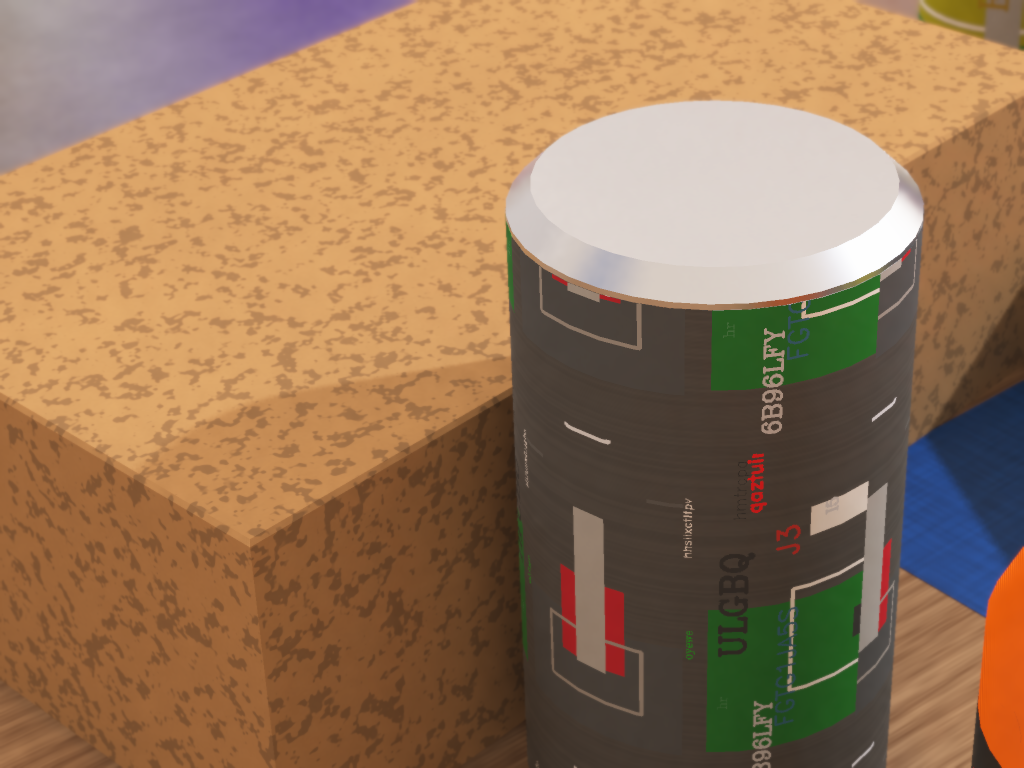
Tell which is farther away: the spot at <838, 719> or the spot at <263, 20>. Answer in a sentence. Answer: The spot at <263, 20> is further away.
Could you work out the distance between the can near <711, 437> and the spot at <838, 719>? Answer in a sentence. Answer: It comes to 6.6cm.
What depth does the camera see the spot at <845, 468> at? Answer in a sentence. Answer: It's about 35.6cm away.
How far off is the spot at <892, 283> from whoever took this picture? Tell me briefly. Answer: Maybe 34.5cm.
